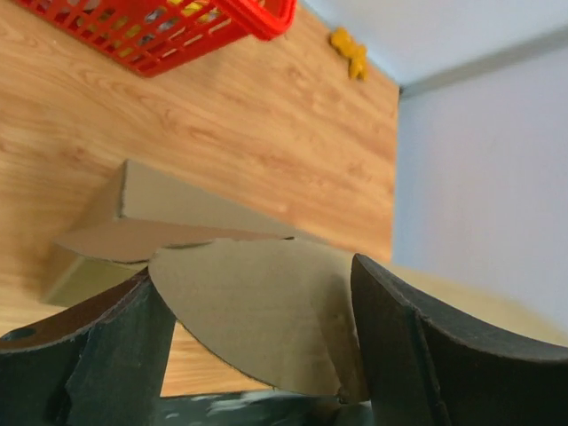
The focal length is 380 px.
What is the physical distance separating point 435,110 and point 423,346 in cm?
99.7

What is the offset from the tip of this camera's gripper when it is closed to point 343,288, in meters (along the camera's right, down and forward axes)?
(0.030, 0.011, 0.000)

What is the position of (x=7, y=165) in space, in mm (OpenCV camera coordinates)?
(-291, -50, 389)

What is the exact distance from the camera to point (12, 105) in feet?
1.30

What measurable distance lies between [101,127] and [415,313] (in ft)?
1.54

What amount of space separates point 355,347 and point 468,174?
2.768 feet

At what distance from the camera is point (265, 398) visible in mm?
591

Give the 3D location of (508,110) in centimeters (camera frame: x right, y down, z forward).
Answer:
(48.4, -22.2, 84.5)

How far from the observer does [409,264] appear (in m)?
0.92

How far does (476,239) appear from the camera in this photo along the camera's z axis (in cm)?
82.6

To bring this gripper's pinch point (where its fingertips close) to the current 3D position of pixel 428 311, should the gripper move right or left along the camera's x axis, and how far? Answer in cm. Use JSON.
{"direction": "right", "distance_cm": 4.1}

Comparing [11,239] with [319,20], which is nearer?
[11,239]

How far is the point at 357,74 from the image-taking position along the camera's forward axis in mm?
845

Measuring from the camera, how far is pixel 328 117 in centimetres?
77.4

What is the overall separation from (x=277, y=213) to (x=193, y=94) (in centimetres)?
23.2

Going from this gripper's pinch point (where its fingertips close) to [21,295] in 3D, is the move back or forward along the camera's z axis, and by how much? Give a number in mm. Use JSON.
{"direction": "forward", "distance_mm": 237}

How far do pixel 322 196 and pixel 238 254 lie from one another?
1.988 feet

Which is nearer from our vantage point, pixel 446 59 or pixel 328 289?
pixel 328 289

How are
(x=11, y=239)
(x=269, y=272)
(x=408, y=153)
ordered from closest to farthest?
1. (x=269, y=272)
2. (x=11, y=239)
3. (x=408, y=153)

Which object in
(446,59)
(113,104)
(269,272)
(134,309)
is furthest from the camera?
(446,59)

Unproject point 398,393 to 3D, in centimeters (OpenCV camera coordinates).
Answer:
(2.8, 4.5, 9.6)

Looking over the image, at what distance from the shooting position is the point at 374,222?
85.0cm

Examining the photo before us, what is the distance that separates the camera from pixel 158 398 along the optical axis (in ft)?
0.39

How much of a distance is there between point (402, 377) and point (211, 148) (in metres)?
0.52

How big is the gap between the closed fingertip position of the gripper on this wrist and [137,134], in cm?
40.7

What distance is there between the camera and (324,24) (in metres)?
0.80
